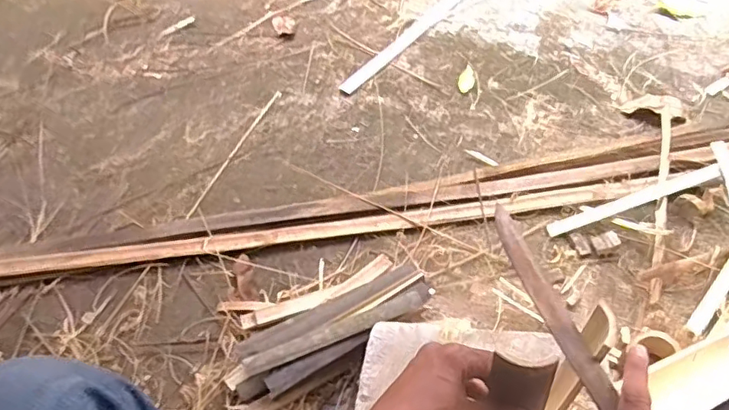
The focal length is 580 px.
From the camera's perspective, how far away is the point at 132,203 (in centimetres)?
97.8

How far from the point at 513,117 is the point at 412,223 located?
0.937 ft

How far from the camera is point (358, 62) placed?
1.129 metres

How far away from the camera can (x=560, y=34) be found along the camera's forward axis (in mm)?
1101

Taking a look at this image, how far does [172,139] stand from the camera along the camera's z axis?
1055 millimetres

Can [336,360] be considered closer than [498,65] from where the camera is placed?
Yes

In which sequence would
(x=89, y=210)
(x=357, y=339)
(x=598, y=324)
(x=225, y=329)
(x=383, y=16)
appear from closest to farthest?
(x=598, y=324) < (x=357, y=339) < (x=225, y=329) < (x=89, y=210) < (x=383, y=16)

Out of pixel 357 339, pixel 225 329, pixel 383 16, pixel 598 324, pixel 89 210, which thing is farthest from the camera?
pixel 383 16

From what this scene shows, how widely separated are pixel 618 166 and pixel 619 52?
302mm

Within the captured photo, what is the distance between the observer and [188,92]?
112.9cm

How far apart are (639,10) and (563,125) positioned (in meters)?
0.354

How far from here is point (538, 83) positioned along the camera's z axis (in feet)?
3.410

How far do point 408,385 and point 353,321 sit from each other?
307 millimetres

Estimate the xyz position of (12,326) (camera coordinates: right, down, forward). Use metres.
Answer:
(-0.483, 0.171, 0.873)

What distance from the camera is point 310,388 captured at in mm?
727

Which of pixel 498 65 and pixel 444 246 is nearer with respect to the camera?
pixel 444 246

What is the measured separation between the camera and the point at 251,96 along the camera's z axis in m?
1.102

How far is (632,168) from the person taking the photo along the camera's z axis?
2.818ft

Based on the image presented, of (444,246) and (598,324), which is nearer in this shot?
(598,324)

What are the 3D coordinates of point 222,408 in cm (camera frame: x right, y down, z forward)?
(-17.6, 25.8, 74.9)

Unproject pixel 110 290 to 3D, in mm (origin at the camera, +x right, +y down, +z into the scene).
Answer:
(-360, 126, 886)

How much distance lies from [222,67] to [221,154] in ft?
0.733

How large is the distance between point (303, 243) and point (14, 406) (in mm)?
569
